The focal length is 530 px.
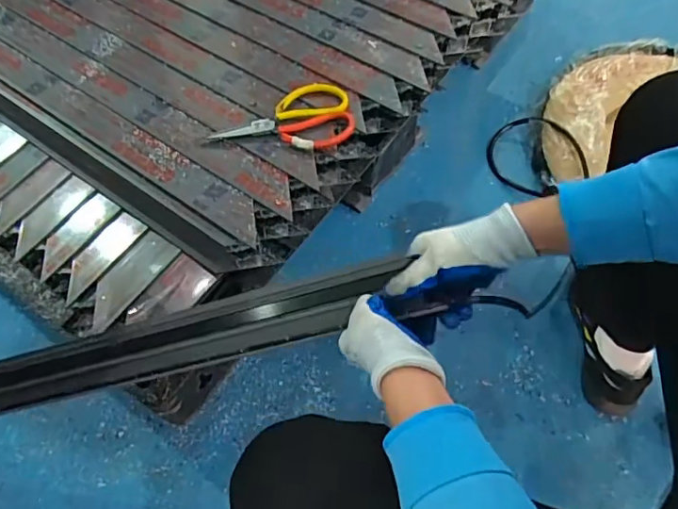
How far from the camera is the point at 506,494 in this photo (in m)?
0.36

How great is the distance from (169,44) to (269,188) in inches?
12.65

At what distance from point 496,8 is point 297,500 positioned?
77.4 centimetres

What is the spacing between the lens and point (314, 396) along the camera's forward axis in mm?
826

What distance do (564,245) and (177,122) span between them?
52.6 centimetres

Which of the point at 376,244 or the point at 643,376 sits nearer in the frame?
the point at 643,376

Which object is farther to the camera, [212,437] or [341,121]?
[212,437]

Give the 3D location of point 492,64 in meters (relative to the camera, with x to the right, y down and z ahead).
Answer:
(0.314, -0.391, 1.102)

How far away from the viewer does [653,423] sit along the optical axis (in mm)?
778

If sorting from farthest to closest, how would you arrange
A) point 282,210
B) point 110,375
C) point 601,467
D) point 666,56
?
1. point 666,56
2. point 601,467
3. point 282,210
4. point 110,375

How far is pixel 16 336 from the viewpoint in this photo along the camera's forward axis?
85.9 centimetres

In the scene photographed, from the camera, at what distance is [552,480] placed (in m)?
0.76

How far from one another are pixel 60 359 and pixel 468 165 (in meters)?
0.75

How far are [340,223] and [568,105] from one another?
0.49 metres

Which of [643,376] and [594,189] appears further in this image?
[643,376]

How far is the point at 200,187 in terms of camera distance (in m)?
0.68

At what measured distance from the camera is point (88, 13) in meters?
0.85

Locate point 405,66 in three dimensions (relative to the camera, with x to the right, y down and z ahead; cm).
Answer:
(9.5, -26.9, 76.5)

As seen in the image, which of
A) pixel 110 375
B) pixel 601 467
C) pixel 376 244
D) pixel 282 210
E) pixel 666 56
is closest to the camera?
pixel 110 375

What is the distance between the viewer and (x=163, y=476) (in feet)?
2.55

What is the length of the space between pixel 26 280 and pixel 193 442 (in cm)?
35.6

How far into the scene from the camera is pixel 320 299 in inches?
22.09

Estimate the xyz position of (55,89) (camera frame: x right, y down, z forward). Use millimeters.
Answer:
(-424, -247, 783)
